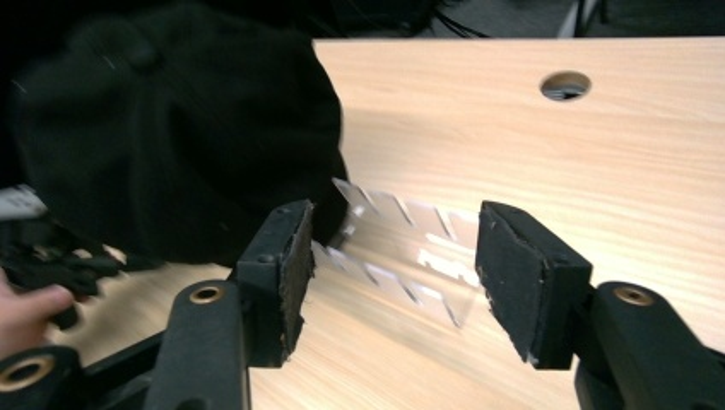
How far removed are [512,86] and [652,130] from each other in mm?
148

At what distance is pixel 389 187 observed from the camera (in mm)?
412

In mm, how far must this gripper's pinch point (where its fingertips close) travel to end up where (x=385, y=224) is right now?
272

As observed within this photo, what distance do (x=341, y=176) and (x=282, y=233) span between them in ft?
0.835

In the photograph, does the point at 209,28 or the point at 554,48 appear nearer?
the point at 209,28

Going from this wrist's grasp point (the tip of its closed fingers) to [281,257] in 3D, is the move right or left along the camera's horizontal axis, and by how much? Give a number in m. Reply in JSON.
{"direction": "left", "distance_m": 0.025}

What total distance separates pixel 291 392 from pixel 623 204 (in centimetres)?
32.6

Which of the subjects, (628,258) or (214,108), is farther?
(628,258)

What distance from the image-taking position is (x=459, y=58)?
0.493 metres

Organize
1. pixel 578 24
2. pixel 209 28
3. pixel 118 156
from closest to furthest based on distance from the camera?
pixel 118 156 < pixel 209 28 < pixel 578 24

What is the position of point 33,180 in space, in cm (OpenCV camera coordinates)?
(-20.3, -1.5, 22.8)

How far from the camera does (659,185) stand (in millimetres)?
309

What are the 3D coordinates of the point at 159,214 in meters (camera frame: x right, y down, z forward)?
(-0.125, 0.006, 0.229)

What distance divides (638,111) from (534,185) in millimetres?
125

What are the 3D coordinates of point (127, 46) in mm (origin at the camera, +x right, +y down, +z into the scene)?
(-149, -100, 234)

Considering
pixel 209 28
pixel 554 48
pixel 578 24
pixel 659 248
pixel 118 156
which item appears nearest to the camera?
pixel 118 156

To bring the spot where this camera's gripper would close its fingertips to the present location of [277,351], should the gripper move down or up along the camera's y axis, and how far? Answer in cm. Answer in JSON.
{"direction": "down", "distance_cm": 2.3}

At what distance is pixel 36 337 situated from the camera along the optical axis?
1.123 ft

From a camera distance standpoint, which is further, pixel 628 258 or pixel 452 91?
pixel 452 91

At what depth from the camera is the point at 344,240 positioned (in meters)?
0.390

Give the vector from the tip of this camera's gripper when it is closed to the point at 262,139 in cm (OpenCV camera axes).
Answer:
(-7.5, -5.0, 13.7)

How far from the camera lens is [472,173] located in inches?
15.03

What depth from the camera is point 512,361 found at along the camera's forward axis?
0.275m

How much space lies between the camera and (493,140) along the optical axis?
397 mm

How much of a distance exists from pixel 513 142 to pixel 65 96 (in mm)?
372

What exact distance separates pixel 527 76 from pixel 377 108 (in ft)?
0.609

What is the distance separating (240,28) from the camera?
0.867ft
